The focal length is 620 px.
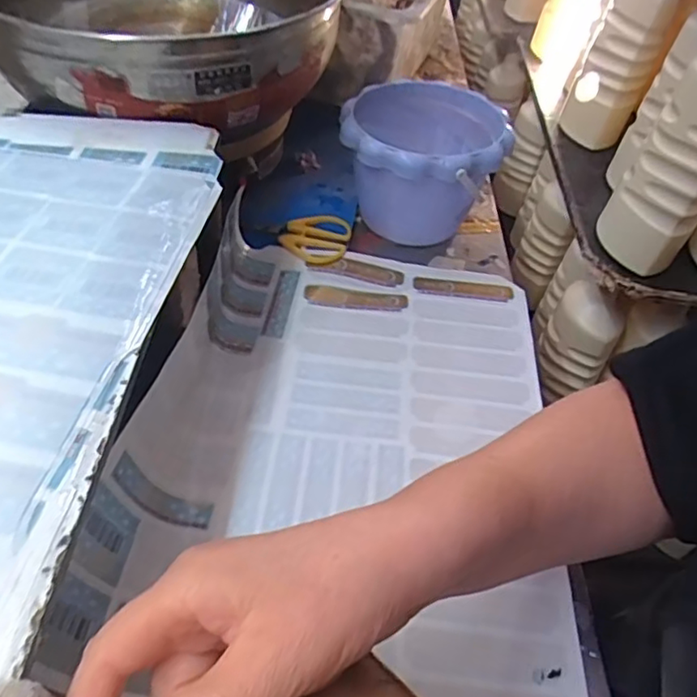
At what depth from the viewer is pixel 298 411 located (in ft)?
1.55

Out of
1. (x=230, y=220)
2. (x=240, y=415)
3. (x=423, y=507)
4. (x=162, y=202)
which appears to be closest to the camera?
(x=423, y=507)

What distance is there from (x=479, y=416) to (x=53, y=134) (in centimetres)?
38.7

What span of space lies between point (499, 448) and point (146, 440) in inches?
9.41

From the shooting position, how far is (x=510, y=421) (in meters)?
0.48

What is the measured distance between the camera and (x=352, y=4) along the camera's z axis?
2.118ft

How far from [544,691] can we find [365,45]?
65.0 centimetres

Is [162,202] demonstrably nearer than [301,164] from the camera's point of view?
Yes

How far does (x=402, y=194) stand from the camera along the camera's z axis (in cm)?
55.9

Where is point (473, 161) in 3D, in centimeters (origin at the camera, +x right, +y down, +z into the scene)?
(10.6, -15.9, 52.6)

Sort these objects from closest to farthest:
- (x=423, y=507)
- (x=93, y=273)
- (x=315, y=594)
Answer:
(x=315, y=594)
(x=423, y=507)
(x=93, y=273)

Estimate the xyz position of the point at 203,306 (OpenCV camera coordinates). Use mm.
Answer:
(-112, -32, 481)

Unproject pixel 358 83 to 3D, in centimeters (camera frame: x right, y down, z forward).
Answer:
(1.2, -32.2, 75.3)

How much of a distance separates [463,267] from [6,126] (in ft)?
1.32

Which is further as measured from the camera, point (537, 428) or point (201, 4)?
point (201, 4)

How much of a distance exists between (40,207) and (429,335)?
0.31m

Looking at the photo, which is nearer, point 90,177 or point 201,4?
point 90,177

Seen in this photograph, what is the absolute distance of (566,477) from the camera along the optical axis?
28.9cm

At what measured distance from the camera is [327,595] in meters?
0.21

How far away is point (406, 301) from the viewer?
561 millimetres

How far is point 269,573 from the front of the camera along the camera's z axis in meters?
0.22

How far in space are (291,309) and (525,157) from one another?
0.69 metres

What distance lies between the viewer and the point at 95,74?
1.485 feet
